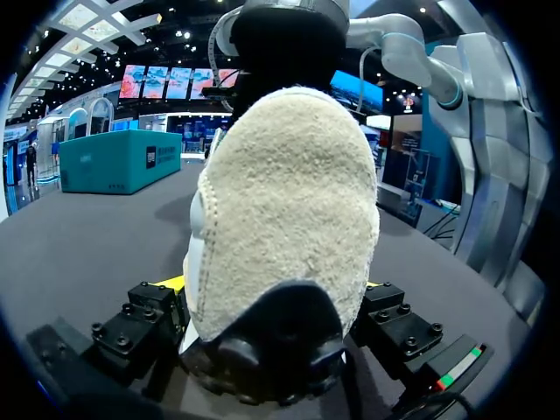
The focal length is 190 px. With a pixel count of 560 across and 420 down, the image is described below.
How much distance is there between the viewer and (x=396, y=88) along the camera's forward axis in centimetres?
301.9

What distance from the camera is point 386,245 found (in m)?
0.23

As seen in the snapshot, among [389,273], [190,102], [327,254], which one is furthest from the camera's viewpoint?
[190,102]

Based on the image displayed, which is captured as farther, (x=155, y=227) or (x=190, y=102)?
(x=190, y=102)

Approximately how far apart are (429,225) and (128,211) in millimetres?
1296

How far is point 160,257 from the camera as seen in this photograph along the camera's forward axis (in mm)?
154

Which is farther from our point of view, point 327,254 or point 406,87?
point 406,87

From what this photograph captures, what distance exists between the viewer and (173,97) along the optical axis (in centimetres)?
410.9

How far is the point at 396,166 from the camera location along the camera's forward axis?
3.05 meters

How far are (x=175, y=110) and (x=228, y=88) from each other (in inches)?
227.07

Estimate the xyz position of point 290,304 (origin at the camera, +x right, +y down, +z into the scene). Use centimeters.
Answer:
(0.4, 2.5, 4.5)

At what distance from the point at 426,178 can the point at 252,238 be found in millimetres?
2400

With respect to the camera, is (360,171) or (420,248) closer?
(360,171)

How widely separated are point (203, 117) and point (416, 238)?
5.48 m

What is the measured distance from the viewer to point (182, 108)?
14.146ft

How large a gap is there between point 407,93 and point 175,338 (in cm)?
493.7

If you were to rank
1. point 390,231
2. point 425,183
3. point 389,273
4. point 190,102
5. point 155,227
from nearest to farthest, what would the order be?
point 389,273
point 155,227
point 390,231
point 425,183
point 190,102

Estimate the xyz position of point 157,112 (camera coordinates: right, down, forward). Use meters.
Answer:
(-3.526, -2.918, 4.182)

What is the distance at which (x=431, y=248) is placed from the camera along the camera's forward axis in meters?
0.23

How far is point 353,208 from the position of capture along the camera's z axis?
53 mm

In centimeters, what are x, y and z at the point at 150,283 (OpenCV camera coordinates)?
(-10.2, 6.1, 12.0)

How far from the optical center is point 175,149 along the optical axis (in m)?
0.55

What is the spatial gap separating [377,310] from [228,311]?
0.06 m
